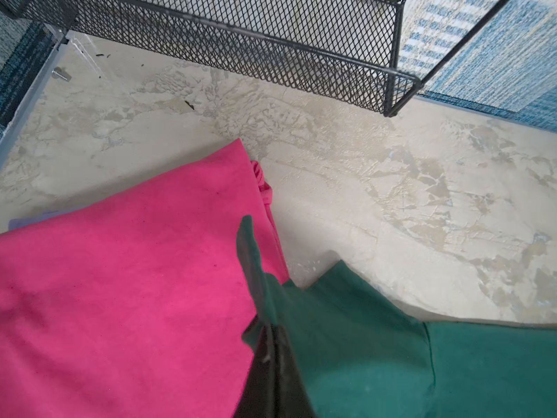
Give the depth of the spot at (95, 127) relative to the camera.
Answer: Looks like 249 millimeters.
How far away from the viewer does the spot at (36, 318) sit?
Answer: The spot at (36, 318) sits about 164 millimeters away.
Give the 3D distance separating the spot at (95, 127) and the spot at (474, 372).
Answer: The distance is about 450 millimeters.
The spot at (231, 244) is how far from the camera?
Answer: About 194 millimeters.
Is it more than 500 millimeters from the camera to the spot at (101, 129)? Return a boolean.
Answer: false
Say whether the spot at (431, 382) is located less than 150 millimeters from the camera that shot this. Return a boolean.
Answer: false
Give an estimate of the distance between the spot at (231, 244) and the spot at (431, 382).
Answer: I'd say 217 millimeters.
